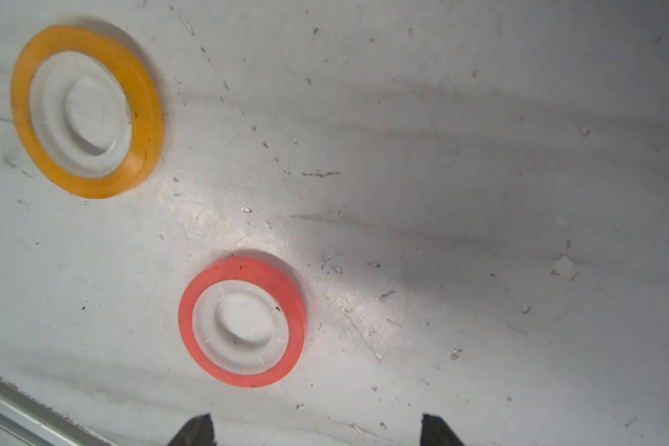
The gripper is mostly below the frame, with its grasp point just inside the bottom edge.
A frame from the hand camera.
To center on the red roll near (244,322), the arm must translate left.
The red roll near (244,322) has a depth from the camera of 145mm.
